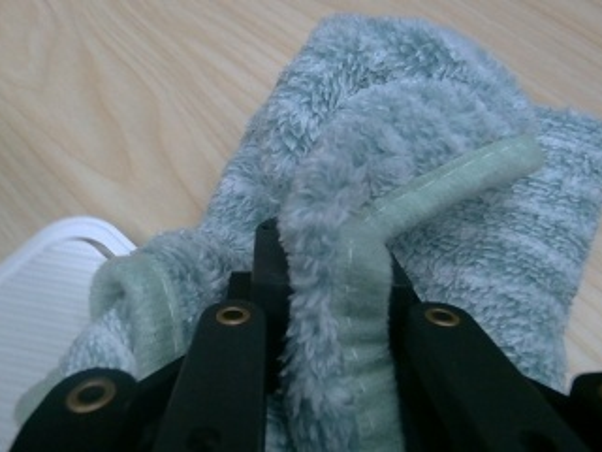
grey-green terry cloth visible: YES.
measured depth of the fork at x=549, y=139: No fork visible.
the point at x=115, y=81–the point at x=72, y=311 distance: 8.8 cm.
